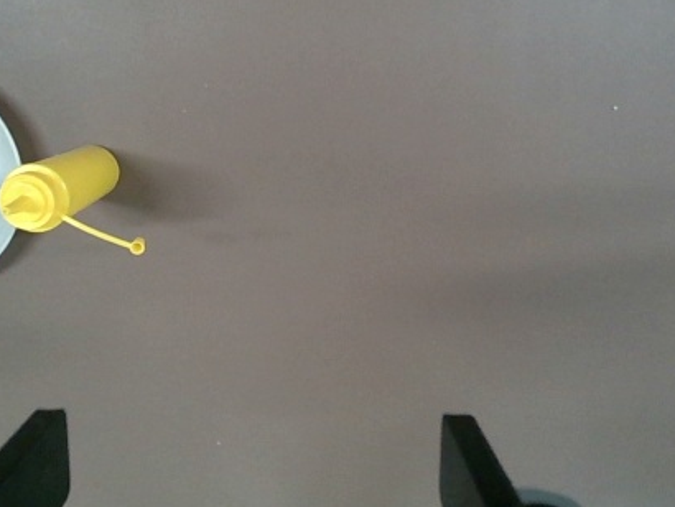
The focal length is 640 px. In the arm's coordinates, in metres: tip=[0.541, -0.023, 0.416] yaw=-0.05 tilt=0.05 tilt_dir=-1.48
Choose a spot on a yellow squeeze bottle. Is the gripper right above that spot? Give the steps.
Yellow squeeze bottle: pixel (43, 193)
Spot straight below the gripper: (282, 187)
Gap right in the image ~ -0.158 m
Gap up in the image ~ 0.020 m
Image right, in the arm's axes = (cos(yaw), sin(yaw)) = (cos(-0.05), sin(-0.05)) = (0.999, -0.050)
Image up, in the arm's axes = (-sin(yaw), cos(yaw)) = (0.050, 0.999)
Move = gap right * image right + gap up * image up = -0.158 * (0.999, -0.050) + 0.020 * (0.050, 0.999) = (-0.157, 0.028) m
Goal = tip + move = (0.541, -0.023) + (-0.157, 0.028) = (0.384, 0.005) m
Length of the move = sqrt((-0.157)**2 + 0.028**2) = 0.159 m
Lined up (within 0.02 m)? 0.159 >= 0.02, so no
